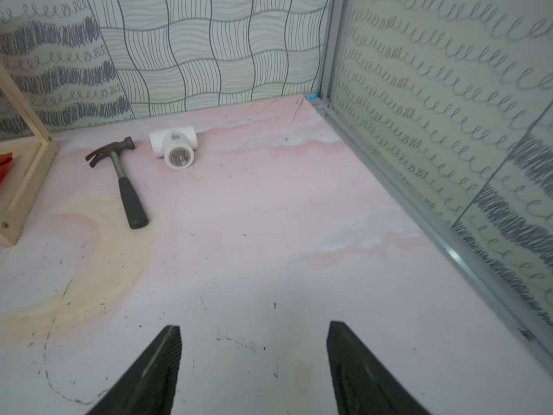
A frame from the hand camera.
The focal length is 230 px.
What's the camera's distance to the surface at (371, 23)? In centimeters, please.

37.6cm

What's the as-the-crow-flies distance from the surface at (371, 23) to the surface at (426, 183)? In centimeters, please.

24.7cm

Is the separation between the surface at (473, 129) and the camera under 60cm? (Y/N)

Y

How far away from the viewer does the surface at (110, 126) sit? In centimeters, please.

37.2cm

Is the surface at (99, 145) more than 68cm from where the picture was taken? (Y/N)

N

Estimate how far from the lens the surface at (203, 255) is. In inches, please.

8.8in

